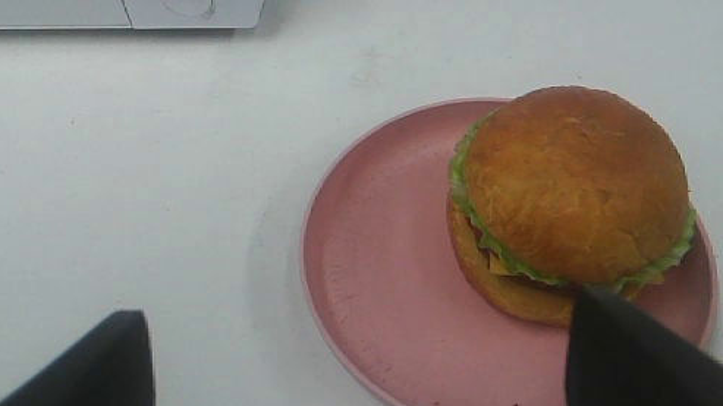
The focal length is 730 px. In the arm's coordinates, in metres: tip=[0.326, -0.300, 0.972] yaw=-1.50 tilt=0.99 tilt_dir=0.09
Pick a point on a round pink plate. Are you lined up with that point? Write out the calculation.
Round pink plate: pixel (377, 277)
Going straight down, the gripper lands: below the picture
Error right in the picture ~ 0.015 m
Error up in the picture ~ 0.139 m
Picture right, in the arm's axes = (cos(yaw), sin(yaw)) = (cos(-1.50), sin(-1.50)) = (0.071, -0.997)
Picture up, in the arm's axes = (-sin(yaw), cos(yaw)) = (0.997, 0.071)
Move = error right * picture right + error up * picture up = 0.015 * (0.071, -0.997) + 0.139 * (0.997, 0.071) = (0.140, -0.005) m
Target = tip + move = (0.326, -0.300) + (0.140, -0.005) = (0.466, -0.305) m
Distance to move = sqrt(0.140**2 + (-0.005)**2) = 0.140 m
Lined up (within 0.02 m)? 0.140 >= 0.02, so no
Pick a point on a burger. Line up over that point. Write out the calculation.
Burger: pixel (568, 204)
Going straight down, the gripper lands: below the picture
Error right in the picture ~ 0.096 m
Error up in the picture ~ 0.128 m
Picture right, in the arm's axes = (cos(yaw), sin(yaw)) = (cos(-1.50), sin(-1.50)) = (0.071, -0.997)
Picture up, in the arm's axes = (-sin(yaw), cos(yaw)) = (0.997, 0.071)
Move = error right * picture right + error up * picture up = 0.096 * (0.071, -0.997) + 0.128 * (0.997, 0.071) = (0.134, -0.087) m
Target = tip + move = (0.326, -0.300) + (0.134, -0.087) = (0.460, -0.387) m
Distance to move = sqrt(0.134**2 + (-0.087)**2) = 0.160 m
Lined up before moving (within 0.02 m)? 0.160 >= 0.02, so no
